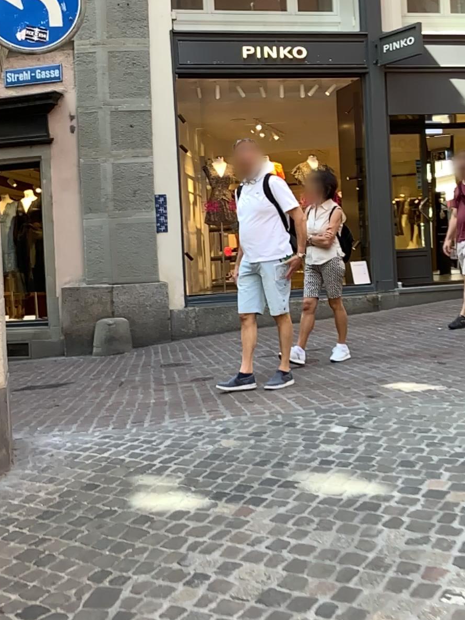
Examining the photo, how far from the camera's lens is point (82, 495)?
13.1 ft

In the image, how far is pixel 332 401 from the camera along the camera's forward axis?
196 inches

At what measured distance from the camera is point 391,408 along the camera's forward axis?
185 inches

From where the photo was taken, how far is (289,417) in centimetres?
478

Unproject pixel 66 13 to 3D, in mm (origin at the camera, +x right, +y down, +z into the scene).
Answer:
(-845, -1503, 4170)

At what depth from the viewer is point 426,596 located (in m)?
2.75

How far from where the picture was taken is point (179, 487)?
3.91 meters

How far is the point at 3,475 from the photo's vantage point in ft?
14.3

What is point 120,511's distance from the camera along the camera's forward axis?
12.3 ft

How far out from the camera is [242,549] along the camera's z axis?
10.6 ft

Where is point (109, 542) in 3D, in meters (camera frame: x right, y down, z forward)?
(-0.50, 0.93, 3.45)
